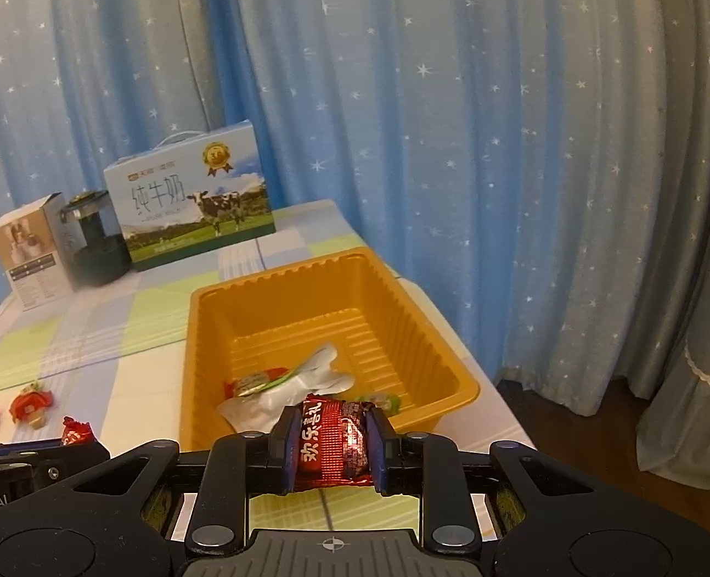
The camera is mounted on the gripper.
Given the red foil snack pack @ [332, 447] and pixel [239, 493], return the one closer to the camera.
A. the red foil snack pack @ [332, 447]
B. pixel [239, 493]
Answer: B
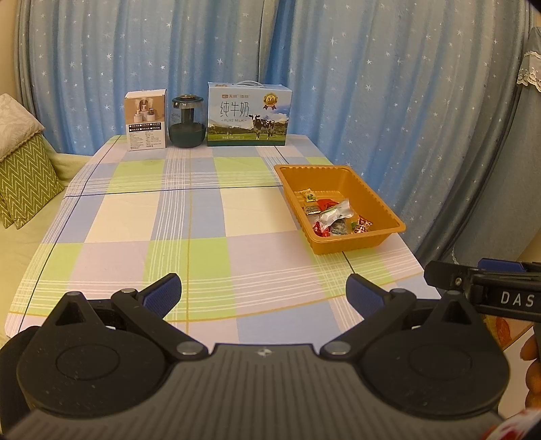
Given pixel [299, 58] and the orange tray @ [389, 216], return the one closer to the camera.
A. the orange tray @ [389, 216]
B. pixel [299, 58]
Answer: A
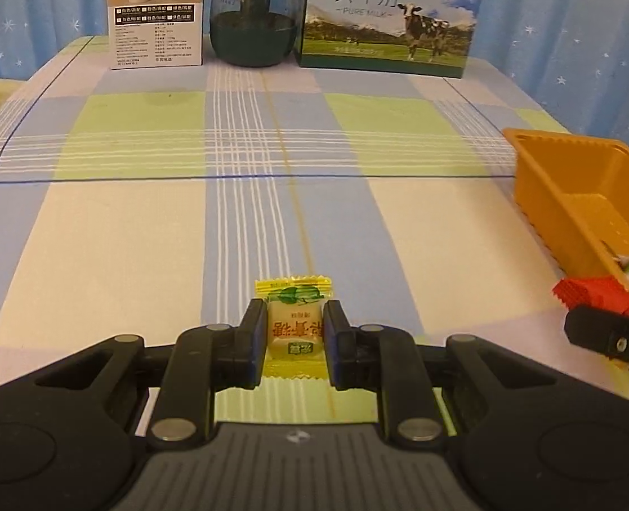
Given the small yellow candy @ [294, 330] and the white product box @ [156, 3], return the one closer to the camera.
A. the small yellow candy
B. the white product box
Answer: A
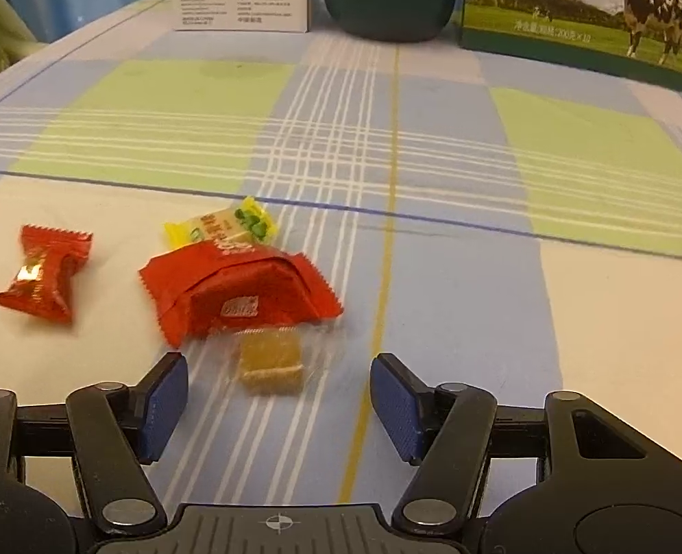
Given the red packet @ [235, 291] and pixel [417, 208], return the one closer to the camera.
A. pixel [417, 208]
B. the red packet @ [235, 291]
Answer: B
